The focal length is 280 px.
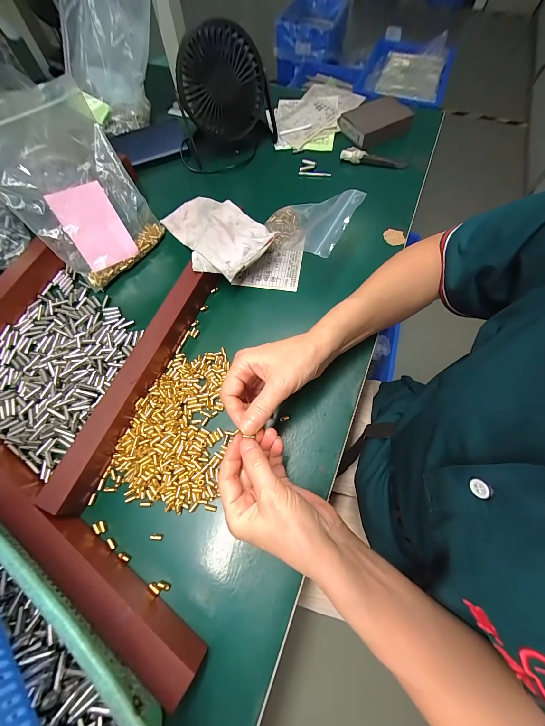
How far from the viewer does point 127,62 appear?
17.37 inches

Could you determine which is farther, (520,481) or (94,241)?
(94,241)

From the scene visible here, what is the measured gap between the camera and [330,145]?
18.23 inches

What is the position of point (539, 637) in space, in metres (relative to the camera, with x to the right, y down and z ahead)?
(0.122, 0.126, 0.126)

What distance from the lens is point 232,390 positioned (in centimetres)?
24.4

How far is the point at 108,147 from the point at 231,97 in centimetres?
19.4

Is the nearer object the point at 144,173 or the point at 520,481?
the point at 520,481

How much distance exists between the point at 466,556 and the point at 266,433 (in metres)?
0.15

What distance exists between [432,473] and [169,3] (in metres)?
0.66

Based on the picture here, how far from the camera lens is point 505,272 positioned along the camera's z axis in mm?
226

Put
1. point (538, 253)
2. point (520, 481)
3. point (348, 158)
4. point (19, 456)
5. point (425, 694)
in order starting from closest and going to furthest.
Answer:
1. point (520, 481)
2. point (425, 694)
3. point (538, 253)
4. point (19, 456)
5. point (348, 158)

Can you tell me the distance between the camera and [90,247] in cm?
35.3

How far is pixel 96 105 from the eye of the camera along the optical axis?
448 mm

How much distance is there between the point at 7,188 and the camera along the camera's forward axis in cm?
29.3

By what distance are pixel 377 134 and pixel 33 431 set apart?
0.63 m

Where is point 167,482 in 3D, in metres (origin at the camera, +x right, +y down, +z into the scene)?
(-0.106, 0.121, 0.277)

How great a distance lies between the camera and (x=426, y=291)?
0.972 ft

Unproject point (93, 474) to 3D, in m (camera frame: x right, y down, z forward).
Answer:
(-0.186, 0.116, 0.286)

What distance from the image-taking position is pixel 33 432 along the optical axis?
0.990 ft

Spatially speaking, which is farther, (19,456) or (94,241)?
(94,241)

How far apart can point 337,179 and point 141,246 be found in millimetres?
323

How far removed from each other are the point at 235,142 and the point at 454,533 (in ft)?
1.88

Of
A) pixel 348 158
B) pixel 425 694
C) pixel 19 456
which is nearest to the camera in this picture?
pixel 425 694
